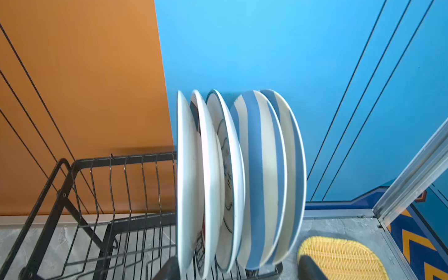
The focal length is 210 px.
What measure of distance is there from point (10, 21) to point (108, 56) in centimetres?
11.7

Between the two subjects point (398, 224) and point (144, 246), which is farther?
point (398, 224)

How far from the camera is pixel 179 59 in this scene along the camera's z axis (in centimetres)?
33.7

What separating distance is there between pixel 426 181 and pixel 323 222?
0.263 meters

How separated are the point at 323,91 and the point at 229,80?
17.5 cm

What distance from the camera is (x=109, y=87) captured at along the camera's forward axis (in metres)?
0.364

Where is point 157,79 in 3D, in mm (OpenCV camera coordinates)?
(-106, -92, 356)

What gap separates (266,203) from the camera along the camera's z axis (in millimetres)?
201

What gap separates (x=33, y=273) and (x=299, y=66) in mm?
423

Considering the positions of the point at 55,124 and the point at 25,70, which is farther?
the point at 55,124

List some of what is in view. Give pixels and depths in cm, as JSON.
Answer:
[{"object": "outermost white plate", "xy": [188, 176], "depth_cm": 16.7}]

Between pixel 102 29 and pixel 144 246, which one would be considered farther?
pixel 144 246

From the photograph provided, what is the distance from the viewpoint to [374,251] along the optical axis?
1.623 ft

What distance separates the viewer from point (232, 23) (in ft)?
1.007

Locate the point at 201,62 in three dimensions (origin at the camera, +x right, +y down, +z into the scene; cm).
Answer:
(-3.4, -11.4, 34.0)

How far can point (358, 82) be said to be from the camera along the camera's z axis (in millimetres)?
363

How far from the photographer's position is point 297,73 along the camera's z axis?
0.353 meters

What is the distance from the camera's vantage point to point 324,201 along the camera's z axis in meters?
0.582
